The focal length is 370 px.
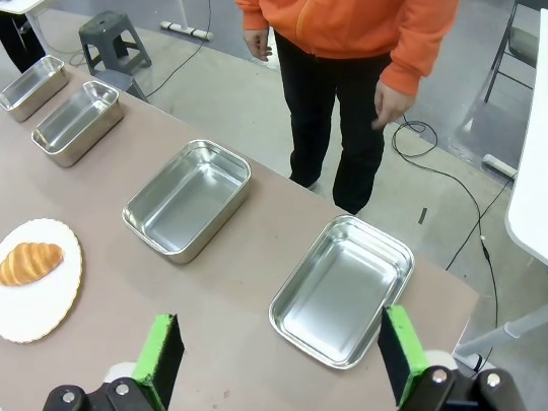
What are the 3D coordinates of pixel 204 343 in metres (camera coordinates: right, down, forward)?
(-0.092, 0.183, 0.456)

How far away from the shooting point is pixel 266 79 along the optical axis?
209.6cm

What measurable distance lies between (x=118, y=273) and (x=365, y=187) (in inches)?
40.86

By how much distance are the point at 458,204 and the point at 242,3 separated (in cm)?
128.2

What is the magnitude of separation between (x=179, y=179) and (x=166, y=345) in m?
0.480

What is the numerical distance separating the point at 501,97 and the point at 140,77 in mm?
2334

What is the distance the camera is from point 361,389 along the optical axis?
41.4 cm

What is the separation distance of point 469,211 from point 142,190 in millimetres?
1494

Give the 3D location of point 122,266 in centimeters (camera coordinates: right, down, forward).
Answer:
(-23.2, 9.2, 52.2)

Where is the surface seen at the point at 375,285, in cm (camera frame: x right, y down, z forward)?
(14.2, 11.0, 48.7)

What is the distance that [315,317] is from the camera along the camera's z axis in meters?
0.469

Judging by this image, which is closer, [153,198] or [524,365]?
[153,198]

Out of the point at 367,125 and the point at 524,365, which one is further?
the point at 524,365

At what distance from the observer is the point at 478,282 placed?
1.356 meters

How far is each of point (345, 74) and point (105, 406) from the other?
903 millimetres

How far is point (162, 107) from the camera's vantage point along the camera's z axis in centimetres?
204.0

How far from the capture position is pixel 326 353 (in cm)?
44.2

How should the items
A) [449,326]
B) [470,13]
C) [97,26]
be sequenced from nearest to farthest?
[449,326]
[97,26]
[470,13]

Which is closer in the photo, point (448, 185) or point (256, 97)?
point (448, 185)

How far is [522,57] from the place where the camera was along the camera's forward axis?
60.48 inches

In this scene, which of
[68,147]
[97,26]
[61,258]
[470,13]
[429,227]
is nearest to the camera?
[61,258]

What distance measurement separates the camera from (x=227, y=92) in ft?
6.738

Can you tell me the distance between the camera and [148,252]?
1.748 feet
